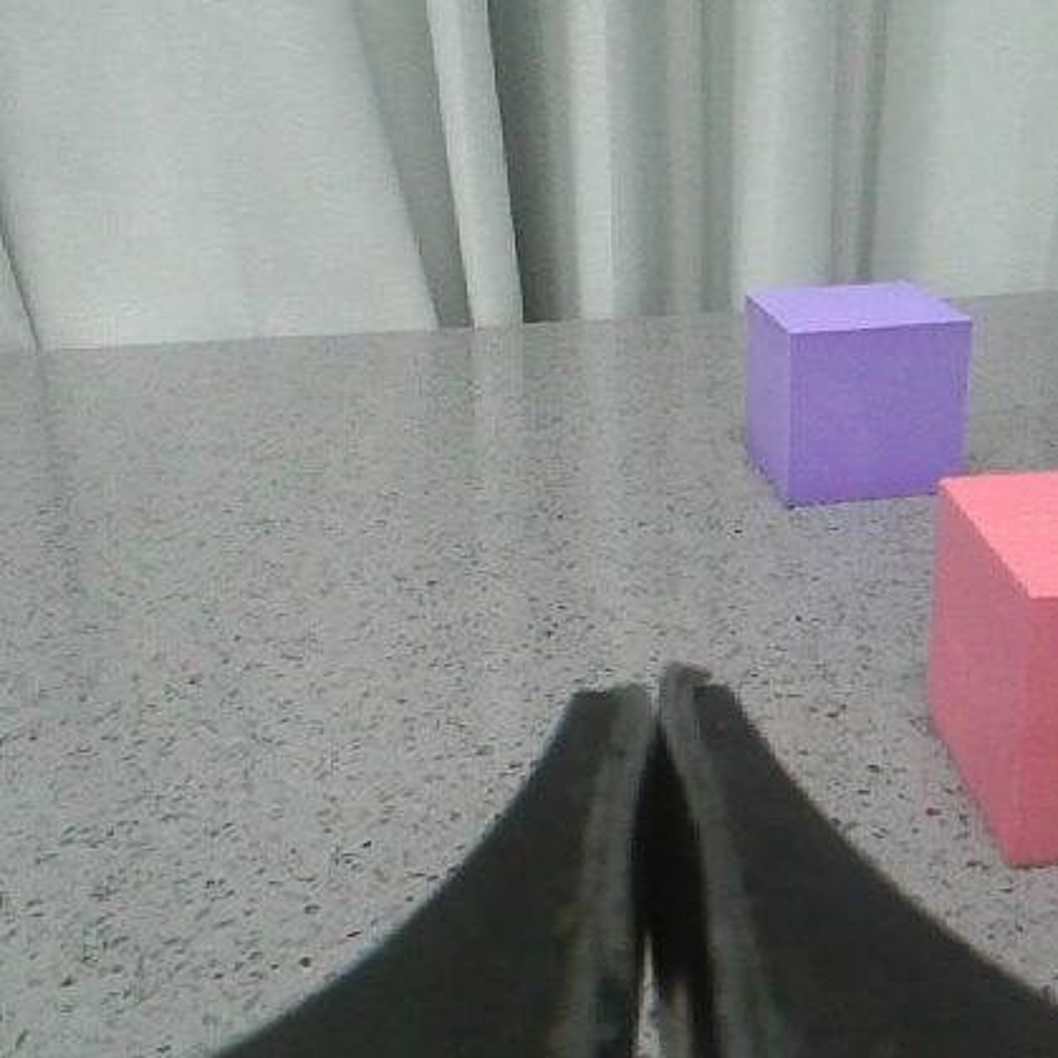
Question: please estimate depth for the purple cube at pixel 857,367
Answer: 395 mm

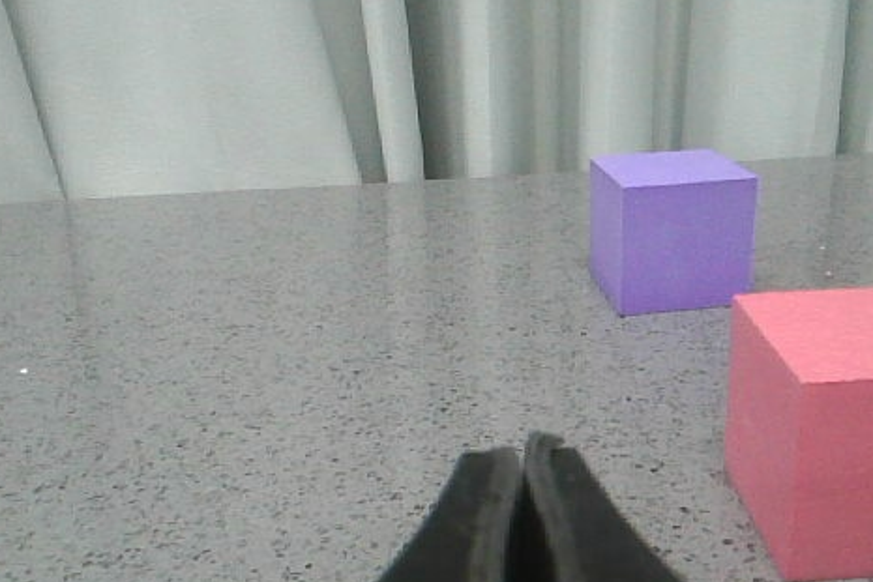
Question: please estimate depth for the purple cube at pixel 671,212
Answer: 396 mm

